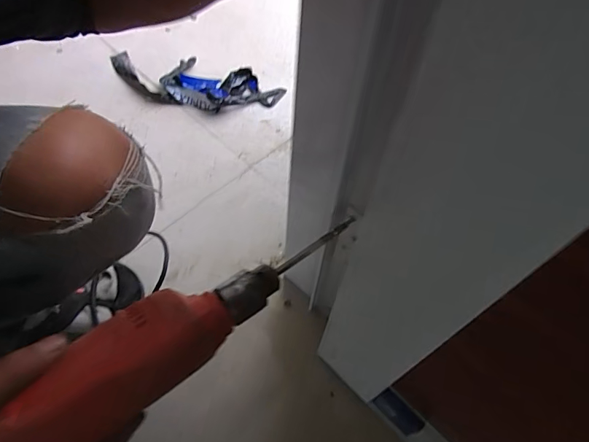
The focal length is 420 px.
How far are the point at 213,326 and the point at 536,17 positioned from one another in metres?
0.277

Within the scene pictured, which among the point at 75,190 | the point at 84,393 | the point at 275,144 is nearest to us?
the point at 84,393

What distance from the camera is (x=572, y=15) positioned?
0.239 metres

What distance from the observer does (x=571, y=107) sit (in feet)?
0.930

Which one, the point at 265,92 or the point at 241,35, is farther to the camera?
the point at 241,35

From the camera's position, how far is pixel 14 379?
0.256 metres

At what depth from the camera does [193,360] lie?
0.294 meters

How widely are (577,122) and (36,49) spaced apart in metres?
1.033

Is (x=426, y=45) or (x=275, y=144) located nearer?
(x=426, y=45)

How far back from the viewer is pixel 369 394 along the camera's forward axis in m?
0.500

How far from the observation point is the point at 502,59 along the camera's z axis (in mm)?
278

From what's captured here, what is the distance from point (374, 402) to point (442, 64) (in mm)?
371

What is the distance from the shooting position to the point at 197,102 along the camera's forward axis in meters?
0.798

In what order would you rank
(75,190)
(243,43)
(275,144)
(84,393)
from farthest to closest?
(243,43)
(275,144)
(75,190)
(84,393)

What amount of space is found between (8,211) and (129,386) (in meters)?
0.138

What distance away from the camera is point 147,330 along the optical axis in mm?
275

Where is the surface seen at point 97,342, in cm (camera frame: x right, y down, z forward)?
(-13.1, 8.0, 27.6)

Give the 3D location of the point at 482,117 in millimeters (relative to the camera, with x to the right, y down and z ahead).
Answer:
(136, -76, 315)

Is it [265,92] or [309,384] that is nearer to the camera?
[309,384]

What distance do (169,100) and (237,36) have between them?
24.0 cm

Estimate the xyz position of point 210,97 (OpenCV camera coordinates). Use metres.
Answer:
(-0.162, -0.237, 0.792)

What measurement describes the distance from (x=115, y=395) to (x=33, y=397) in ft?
0.154

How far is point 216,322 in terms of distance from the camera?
29.4 cm
